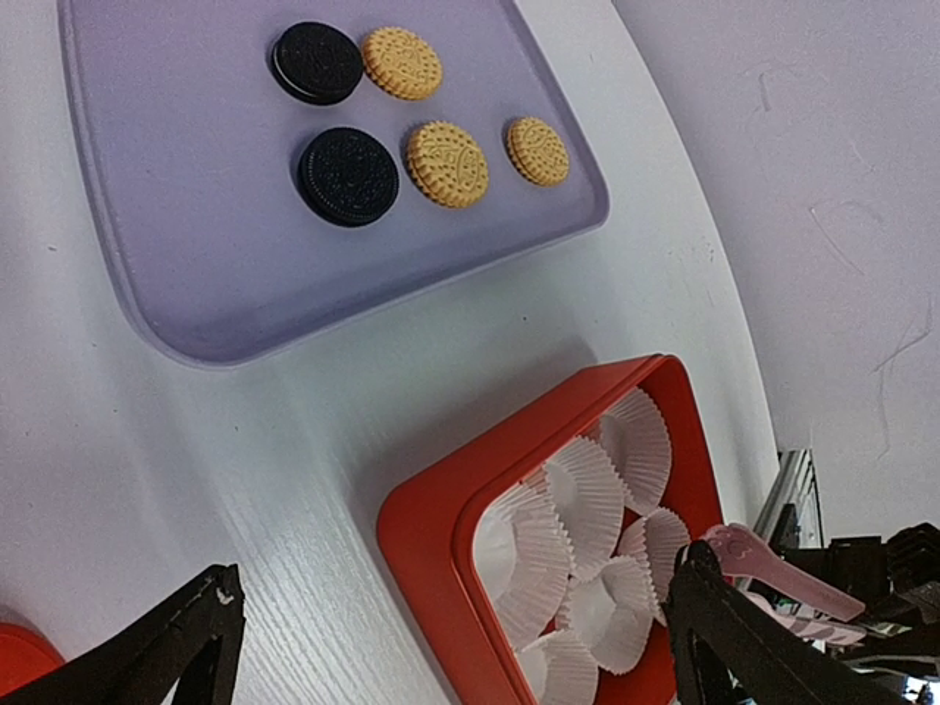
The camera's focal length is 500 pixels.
Output the position of the dark cookie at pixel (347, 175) minus the position of the fingertips, along camera axes x right, y down, z forward, in cm.

(-4.7, -12.6, 11.2)

